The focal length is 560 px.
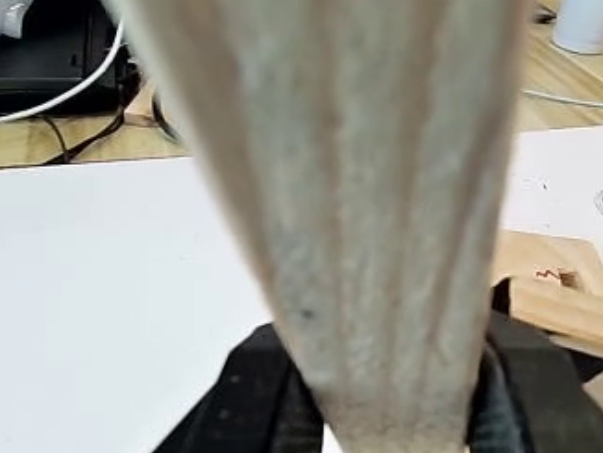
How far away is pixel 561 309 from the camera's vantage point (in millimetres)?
87

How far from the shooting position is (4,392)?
0.801 feet

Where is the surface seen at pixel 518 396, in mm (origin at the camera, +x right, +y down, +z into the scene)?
(25, 19, 59)

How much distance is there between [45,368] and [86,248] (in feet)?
0.255

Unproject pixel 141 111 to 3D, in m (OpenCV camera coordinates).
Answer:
(-0.111, -0.079, 0.445)

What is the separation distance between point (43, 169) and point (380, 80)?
362 millimetres

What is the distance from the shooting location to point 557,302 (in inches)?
3.46

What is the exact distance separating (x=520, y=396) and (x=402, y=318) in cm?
1.7

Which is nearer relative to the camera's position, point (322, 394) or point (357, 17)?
point (357, 17)

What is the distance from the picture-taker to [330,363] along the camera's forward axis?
0.217ft

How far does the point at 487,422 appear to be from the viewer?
2.60 inches

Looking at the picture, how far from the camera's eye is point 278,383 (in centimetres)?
6.8

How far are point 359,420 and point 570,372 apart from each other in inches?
1.15

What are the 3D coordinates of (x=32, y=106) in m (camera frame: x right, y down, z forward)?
(-0.176, -0.077, 0.431)

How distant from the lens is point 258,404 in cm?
6.6

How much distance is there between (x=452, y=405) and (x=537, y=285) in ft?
0.105

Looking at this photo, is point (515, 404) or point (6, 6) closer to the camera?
point (515, 404)

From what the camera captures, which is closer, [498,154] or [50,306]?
[498,154]

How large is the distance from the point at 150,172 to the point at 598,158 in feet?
1.068

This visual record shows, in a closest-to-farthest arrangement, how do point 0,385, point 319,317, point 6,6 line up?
point 319,317 → point 0,385 → point 6,6

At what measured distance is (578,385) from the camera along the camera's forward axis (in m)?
0.061

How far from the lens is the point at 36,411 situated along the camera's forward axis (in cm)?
23.8

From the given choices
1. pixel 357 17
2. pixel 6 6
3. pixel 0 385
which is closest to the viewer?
pixel 357 17
